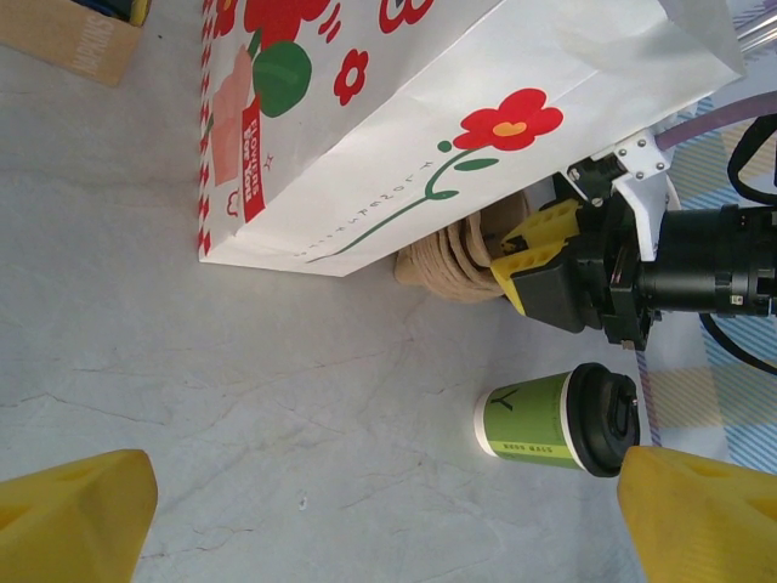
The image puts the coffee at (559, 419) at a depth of 36.4 centimeters.
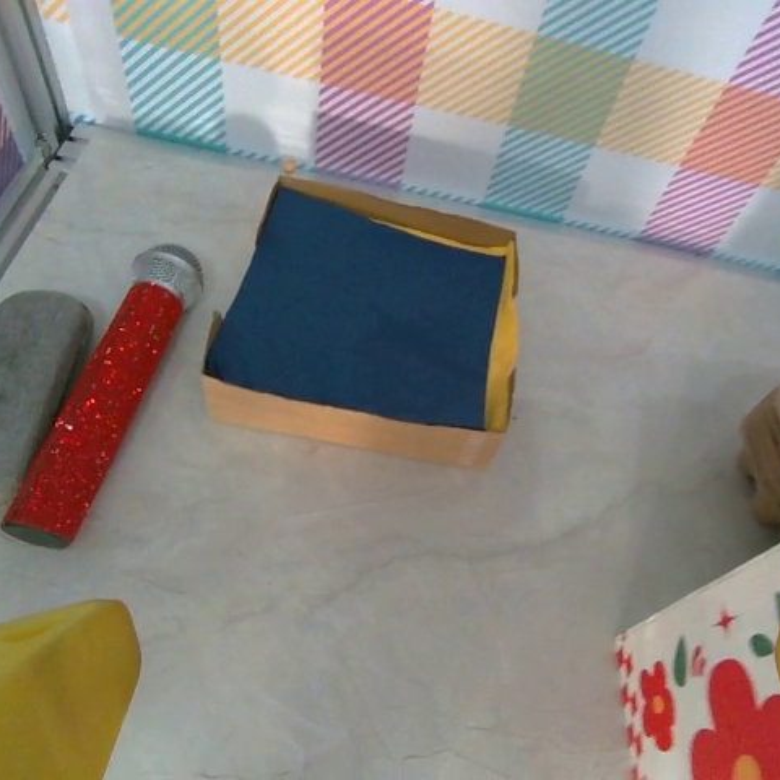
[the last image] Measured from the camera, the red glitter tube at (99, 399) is 40.4 centimeters away.
